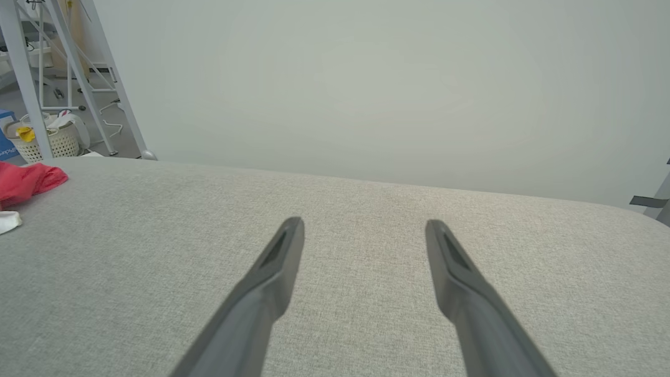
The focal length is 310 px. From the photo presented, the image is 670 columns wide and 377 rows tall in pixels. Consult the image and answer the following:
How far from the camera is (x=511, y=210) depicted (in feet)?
1.206

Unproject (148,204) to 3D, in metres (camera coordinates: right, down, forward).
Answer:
(-0.217, 0.019, 0.368)

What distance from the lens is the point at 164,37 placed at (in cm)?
61.4

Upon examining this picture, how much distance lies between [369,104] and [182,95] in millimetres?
404

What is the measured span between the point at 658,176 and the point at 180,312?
0.732m

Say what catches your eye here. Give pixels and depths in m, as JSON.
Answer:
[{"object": "shirt", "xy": [10, 177], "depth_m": 0.371}]

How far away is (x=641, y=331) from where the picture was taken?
8.79 inches

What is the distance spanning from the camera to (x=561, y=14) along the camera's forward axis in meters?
0.414

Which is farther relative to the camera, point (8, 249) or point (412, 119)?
point (412, 119)

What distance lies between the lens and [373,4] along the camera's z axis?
48.0 cm

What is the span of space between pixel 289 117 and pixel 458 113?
32.1 centimetres

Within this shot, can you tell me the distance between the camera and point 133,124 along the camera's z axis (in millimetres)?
753

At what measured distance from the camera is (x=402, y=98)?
541 millimetres

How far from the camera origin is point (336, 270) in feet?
0.906

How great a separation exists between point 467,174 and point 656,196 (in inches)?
13.24

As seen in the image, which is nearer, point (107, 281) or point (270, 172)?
point (107, 281)

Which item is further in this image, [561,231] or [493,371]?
[561,231]

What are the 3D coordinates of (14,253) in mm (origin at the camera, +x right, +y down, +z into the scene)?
(-319, 64, 306)
